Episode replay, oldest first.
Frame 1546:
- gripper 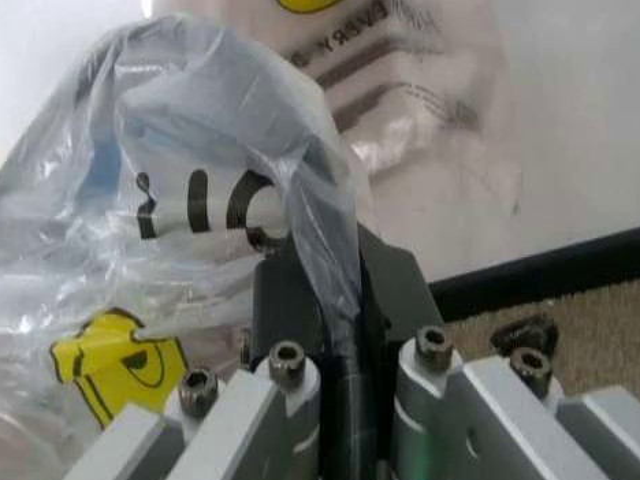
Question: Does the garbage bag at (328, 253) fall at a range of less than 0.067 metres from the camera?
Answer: No.

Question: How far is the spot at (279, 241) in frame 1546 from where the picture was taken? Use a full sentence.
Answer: From where the picture was taken, the spot at (279, 241) in frame 1546 is about 0.134 metres away.

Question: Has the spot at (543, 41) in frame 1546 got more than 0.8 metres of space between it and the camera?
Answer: No.

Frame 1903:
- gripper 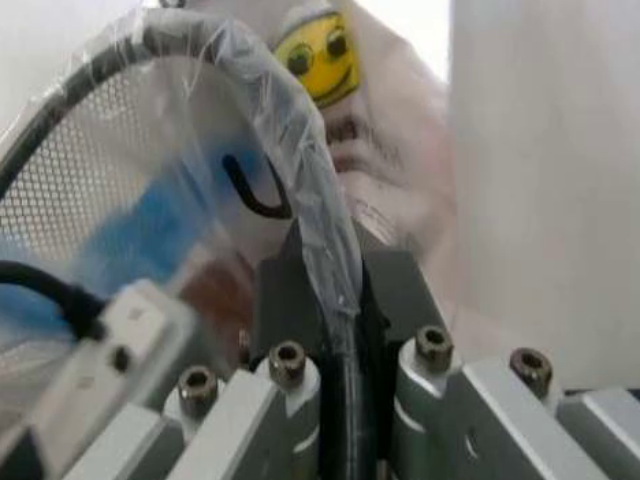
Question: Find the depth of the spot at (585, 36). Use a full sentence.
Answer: The spot at (585, 36) appears at a camera distance of 0.373 metres.

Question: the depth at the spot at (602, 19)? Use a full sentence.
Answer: From the viewpoint of this photo, the spot at (602, 19) is 0.367 metres away.

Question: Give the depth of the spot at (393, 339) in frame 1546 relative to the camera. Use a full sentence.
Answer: Relative to the camera, the spot at (393, 339) in frame 1546 sits at a depth of 0.098 metres.

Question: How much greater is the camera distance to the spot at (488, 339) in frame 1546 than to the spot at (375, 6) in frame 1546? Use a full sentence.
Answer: The offset in depth of the spot at (488, 339) in frame 1546 relative to the spot at (375, 6) in frame 1546 is 0.151 metres.

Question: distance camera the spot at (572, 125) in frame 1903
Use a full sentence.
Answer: The distance from the camera to the spot at (572, 125) in frame 1903 is 0.401 metres.

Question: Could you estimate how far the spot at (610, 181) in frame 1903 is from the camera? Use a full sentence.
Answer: Relative to the camera, the spot at (610, 181) in frame 1903 sits at a depth of 0.415 metres.

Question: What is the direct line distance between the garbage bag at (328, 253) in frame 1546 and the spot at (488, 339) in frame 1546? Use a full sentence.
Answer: The garbage bag at (328, 253) in frame 1546 and the spot at (488, 339) in frame 1546 sit about 0.469 metres from each other.

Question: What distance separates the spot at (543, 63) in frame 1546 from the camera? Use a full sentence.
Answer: The camera sees the spot at (543, 63) in frame 1546 at a depth of 0.400 metres.

